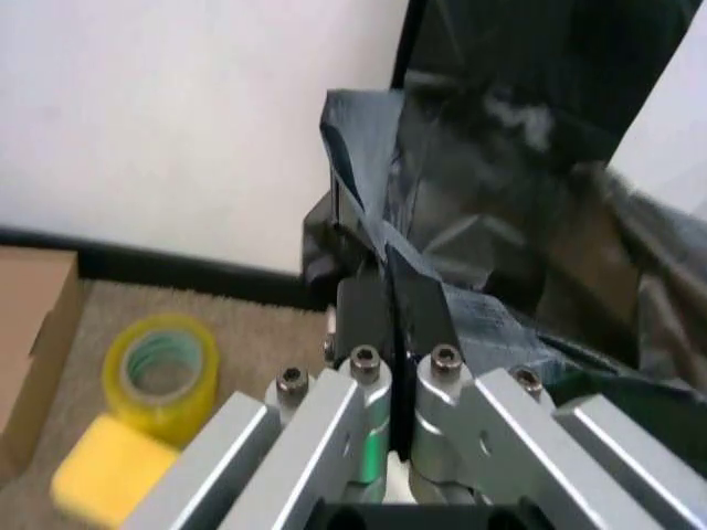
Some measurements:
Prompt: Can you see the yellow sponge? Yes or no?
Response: yes

